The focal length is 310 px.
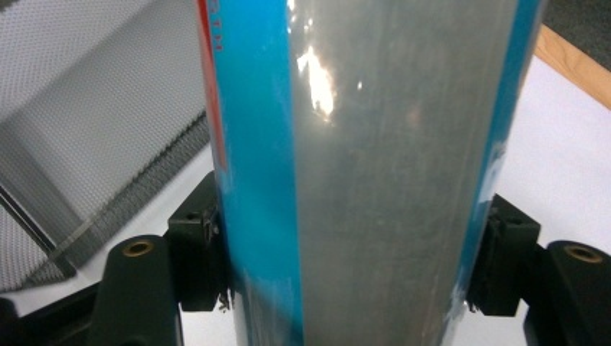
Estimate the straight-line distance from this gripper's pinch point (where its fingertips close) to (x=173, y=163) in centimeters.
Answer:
19.7

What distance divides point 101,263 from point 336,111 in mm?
280

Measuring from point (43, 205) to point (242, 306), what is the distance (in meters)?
0.282

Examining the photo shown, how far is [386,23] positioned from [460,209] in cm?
3.5

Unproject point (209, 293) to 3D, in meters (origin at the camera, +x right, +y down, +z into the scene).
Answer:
(-0.023, 0.029, 0.077)

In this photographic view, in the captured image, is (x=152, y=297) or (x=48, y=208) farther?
(x=48, y=208)

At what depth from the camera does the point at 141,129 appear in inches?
11.06

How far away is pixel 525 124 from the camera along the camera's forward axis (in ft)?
0.931

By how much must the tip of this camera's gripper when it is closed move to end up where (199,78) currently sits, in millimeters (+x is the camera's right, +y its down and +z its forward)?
(-107, -98, 181)

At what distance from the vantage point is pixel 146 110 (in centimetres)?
28.5

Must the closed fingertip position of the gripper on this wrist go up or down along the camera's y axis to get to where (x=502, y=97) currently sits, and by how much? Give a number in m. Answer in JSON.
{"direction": "up", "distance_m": 0.021}

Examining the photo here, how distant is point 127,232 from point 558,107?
15.75 inches

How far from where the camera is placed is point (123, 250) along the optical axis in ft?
0.221

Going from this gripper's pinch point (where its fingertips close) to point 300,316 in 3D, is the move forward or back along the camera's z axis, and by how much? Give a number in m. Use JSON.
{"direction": "back", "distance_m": 0.049}

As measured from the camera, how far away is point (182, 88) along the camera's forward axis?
29.1 cm

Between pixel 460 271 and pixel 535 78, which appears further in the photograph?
pixel 535 78

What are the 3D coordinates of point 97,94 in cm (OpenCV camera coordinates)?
(-19.3, -7.4, 28.9)

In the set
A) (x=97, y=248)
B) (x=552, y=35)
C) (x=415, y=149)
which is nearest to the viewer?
(x=415, y=149)

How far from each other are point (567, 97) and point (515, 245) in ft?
1.006

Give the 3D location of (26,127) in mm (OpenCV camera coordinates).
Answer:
(-252, -42, 281)

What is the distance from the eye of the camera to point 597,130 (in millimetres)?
282

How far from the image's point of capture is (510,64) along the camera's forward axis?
49 millimetres

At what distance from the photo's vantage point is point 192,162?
0.274m

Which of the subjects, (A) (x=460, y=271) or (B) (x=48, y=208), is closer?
(A) (x=460, y=271)

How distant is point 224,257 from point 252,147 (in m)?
0.036

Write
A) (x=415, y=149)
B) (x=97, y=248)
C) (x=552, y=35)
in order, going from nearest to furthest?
1. (x=415, y=149)
2. (x=97, y=248)
3. (x=552, y=35)

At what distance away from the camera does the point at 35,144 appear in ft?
0.910
